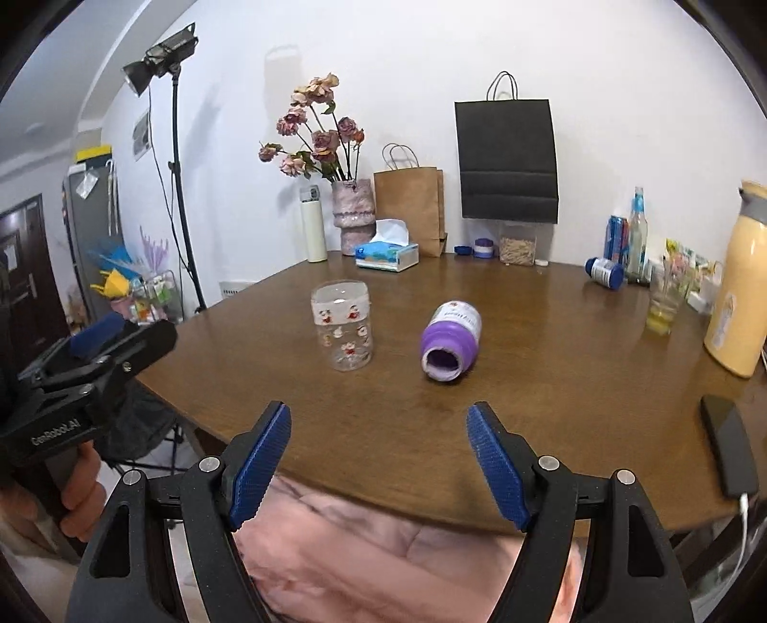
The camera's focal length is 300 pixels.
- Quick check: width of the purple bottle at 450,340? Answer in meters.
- ~0.062 meters
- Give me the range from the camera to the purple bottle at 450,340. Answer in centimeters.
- ~28.5 centimeters
